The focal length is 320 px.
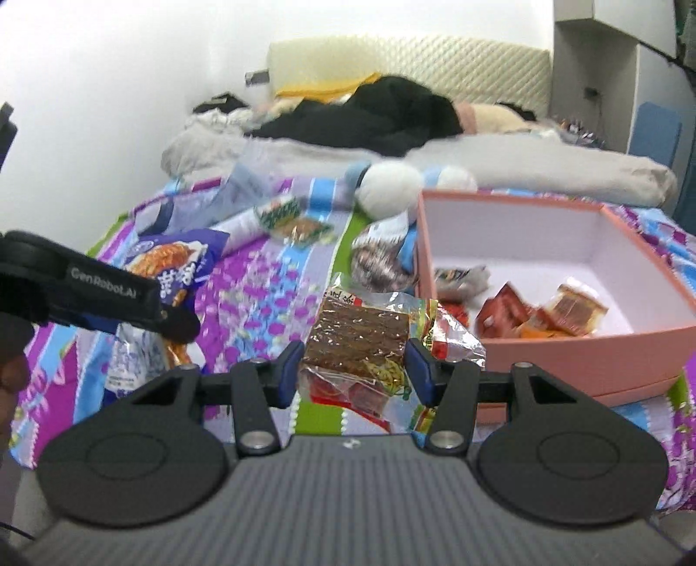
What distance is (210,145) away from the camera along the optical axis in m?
0.883

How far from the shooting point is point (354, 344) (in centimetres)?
13.5

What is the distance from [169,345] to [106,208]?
4.503 feet

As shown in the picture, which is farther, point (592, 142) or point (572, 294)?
point (592, 142)

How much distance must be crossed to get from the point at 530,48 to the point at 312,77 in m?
1.388

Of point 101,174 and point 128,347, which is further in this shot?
point 101,174

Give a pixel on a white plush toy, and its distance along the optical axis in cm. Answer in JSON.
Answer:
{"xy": [392, 187], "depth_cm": 56.1}

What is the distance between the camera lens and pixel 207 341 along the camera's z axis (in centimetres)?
37.1

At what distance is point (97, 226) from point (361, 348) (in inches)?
56.10

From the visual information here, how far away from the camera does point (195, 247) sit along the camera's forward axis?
0.715ft

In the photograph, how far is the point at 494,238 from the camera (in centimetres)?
48.1

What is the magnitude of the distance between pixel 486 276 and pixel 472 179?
240 millimetres

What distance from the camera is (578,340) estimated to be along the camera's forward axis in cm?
19.9

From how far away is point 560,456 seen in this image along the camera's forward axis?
44 millimetres

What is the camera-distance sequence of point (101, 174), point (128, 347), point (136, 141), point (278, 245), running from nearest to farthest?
1. point (128, 347)
2. point (278, 245)
3. point (101, 174)
4. point (136, 141)

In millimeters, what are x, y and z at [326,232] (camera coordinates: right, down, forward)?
(-50, -69, 592)

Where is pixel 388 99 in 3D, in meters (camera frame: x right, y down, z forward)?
(0.110, -0.541, 0.922)

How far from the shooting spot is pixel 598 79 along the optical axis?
1400 mm

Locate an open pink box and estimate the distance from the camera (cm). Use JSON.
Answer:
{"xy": [579, 348], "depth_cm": 20.3}

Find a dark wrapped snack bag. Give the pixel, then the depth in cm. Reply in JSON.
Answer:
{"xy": [379, 261], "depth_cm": 44.1}
